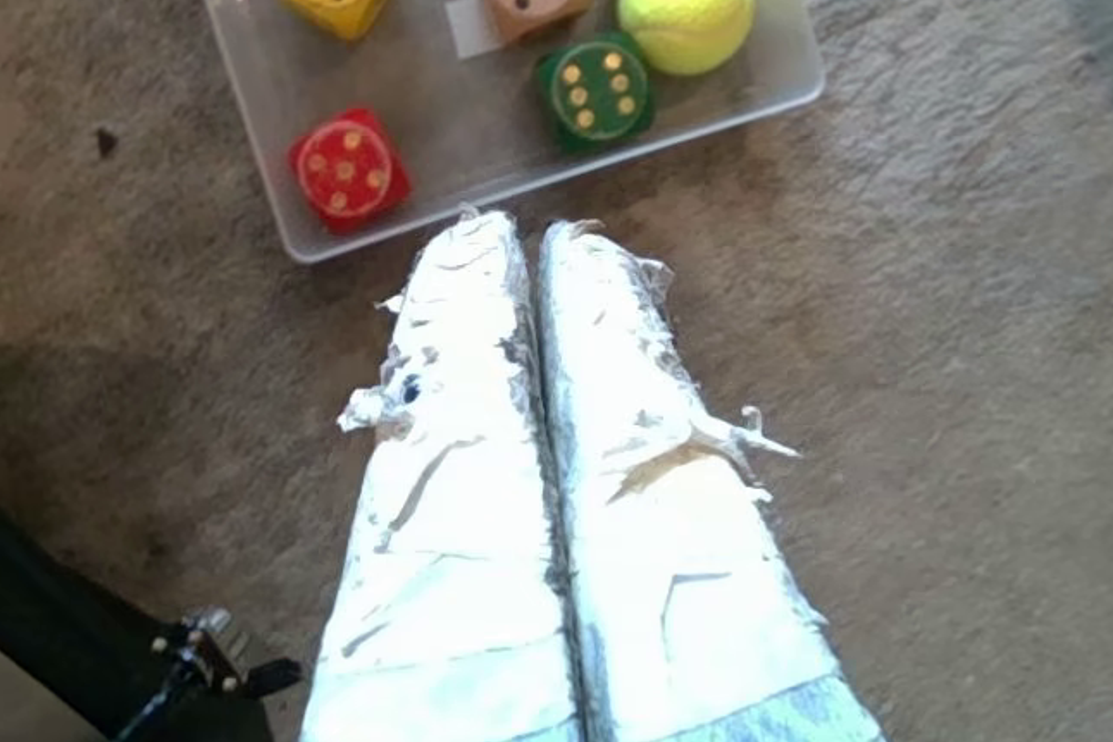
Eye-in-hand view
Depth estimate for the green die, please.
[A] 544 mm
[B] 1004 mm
A
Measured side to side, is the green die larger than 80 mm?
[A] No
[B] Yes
A
